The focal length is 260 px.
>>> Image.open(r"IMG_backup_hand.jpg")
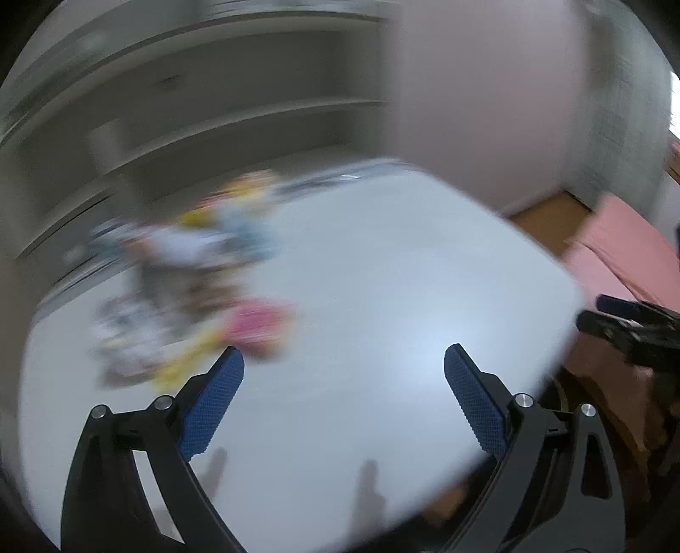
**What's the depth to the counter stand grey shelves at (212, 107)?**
About 37.7cm

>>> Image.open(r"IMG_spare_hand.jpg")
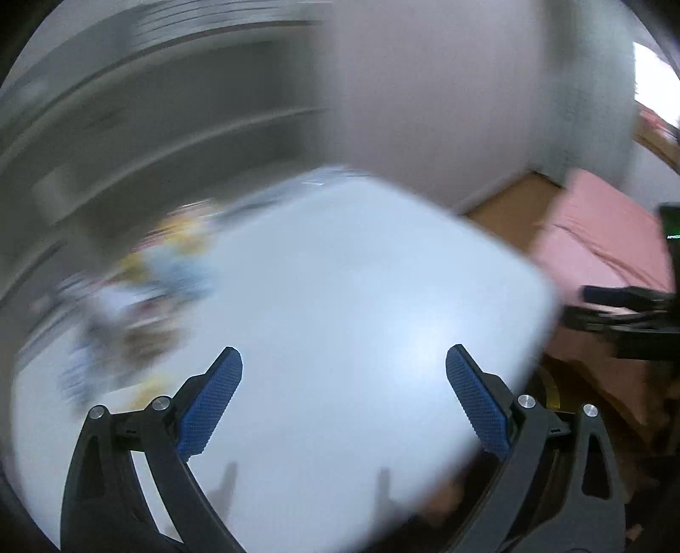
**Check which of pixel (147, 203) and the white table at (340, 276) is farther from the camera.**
Pixel (147, 203)

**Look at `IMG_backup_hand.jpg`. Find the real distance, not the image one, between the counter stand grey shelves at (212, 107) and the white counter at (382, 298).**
About 46.2cm

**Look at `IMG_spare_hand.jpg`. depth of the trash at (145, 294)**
About 21.6cm

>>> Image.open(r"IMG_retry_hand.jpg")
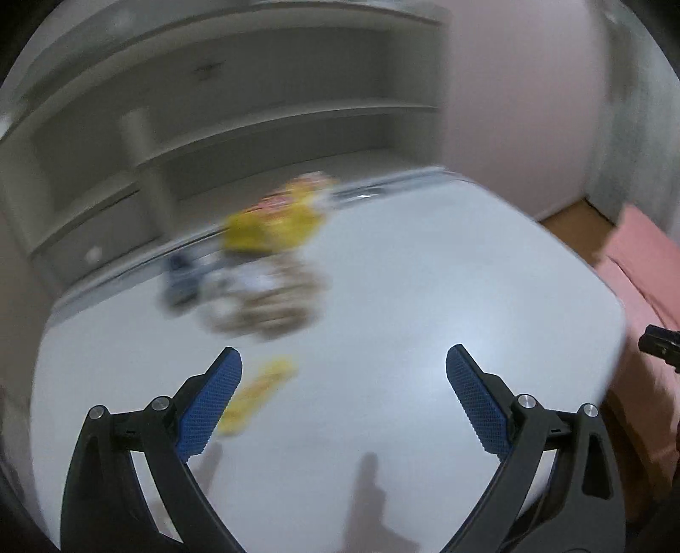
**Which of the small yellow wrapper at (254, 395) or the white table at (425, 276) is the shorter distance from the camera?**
The small yellow wrapper

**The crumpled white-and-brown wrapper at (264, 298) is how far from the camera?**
About 20.1cm

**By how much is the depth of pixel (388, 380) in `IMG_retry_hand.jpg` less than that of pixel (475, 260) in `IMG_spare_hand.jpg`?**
9.4cm

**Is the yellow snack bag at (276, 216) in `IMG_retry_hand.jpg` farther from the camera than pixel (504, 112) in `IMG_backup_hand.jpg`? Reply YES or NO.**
NO

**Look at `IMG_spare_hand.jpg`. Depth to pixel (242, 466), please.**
About 13.9cm

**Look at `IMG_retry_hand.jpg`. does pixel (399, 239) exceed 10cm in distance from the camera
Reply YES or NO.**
YES

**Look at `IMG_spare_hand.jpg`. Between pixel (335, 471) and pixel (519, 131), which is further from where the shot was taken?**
Pixel (519, 131)

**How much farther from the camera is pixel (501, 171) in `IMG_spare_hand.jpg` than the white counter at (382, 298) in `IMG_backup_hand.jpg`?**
125.3cm

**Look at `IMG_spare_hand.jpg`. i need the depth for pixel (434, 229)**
About 31.5cm

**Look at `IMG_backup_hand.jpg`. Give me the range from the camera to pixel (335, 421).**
About 16.5cm

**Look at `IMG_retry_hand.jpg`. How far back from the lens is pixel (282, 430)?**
About 15.3cm

